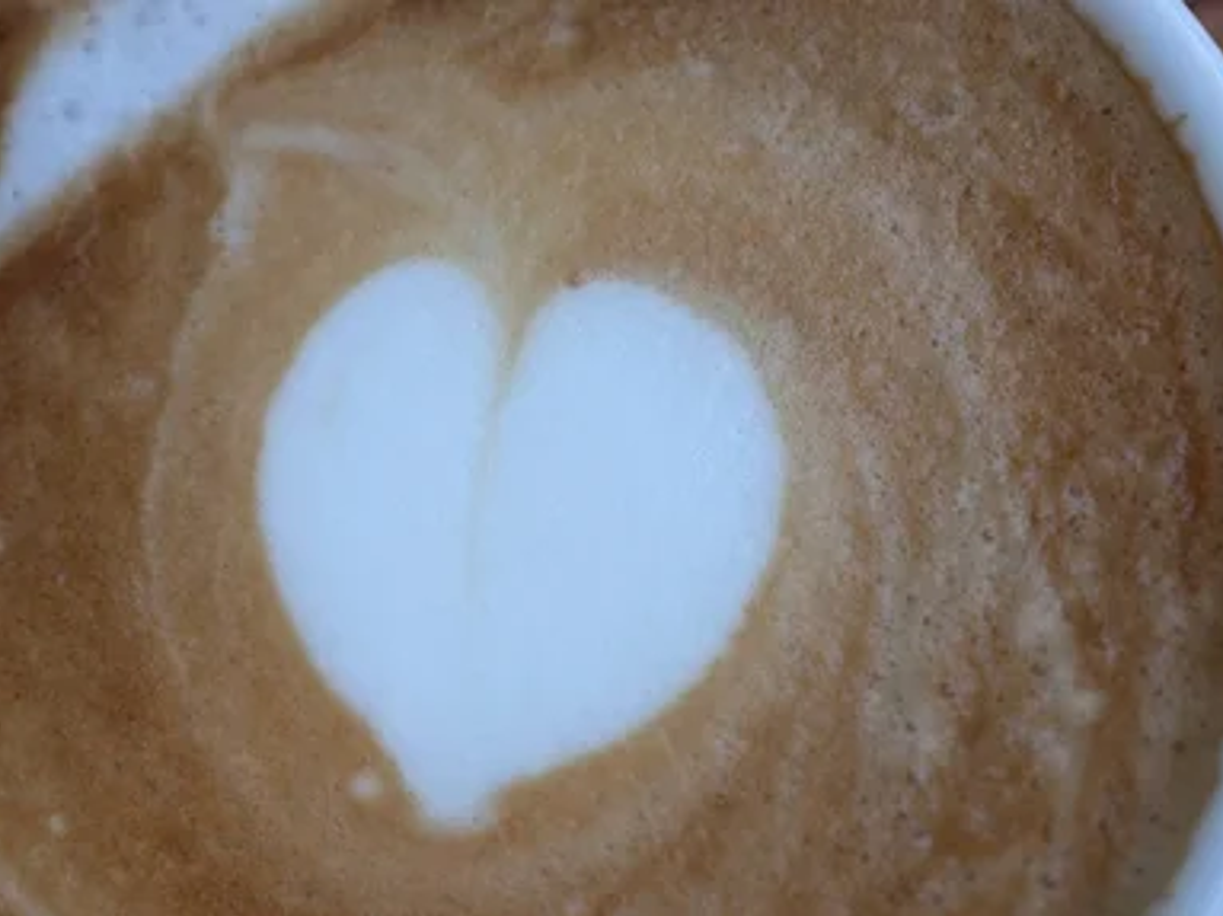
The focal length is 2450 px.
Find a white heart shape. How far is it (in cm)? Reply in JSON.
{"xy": [515, 521], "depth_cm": 13.1}
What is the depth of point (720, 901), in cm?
12.3
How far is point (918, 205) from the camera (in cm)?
12.9
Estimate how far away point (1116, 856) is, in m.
0.119
